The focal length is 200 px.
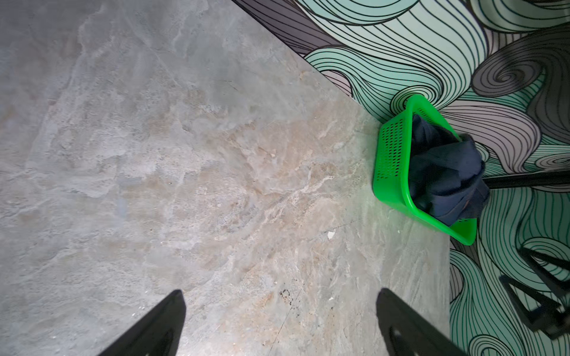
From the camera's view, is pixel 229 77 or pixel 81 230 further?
pixel 229 77

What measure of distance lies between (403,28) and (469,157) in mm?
270

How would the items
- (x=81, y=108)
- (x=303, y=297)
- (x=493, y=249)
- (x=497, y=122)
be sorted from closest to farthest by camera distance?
(x=81, y=108)
(x=303, y=297)
(x=497, y=122)
(x=493, y=249)

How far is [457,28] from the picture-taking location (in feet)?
1.106

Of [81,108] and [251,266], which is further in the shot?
[251,266]

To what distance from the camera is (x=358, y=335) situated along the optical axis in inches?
16.32

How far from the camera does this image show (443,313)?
2.016 feet

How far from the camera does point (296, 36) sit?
1.321 feet

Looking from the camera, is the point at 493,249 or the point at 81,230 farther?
the point at 493,249

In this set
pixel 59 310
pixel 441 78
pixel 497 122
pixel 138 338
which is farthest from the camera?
pixel 497 122

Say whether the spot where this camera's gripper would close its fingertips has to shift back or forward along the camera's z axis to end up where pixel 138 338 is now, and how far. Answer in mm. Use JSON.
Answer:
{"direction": "back", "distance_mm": 30}

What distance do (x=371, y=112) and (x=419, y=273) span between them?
1.456 feet

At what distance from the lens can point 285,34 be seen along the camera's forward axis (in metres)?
0.403

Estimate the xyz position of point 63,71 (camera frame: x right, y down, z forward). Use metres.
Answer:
(-0.241, -0.116, 0.221)

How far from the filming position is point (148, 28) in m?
0.270

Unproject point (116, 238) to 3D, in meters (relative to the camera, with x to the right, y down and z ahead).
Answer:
(-0.189, 0.059, 0.230)

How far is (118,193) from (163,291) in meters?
0.124

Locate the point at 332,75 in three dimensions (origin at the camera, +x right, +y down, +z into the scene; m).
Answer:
(0.120, -0.236, 0.468)

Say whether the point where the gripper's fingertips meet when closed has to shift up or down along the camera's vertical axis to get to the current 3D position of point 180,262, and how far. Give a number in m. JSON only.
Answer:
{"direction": "down", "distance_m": 0.046}

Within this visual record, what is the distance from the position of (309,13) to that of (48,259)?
1.597 feet

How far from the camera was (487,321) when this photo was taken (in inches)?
24.29

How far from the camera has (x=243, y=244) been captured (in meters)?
0.308

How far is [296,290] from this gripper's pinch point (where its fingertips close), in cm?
28.4

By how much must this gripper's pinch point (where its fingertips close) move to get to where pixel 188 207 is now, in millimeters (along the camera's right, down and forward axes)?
(-125, -20, 179)

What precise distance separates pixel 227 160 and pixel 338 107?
29.0 centimetres

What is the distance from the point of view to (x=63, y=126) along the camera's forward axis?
21.7 cm

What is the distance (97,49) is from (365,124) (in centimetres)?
50.7
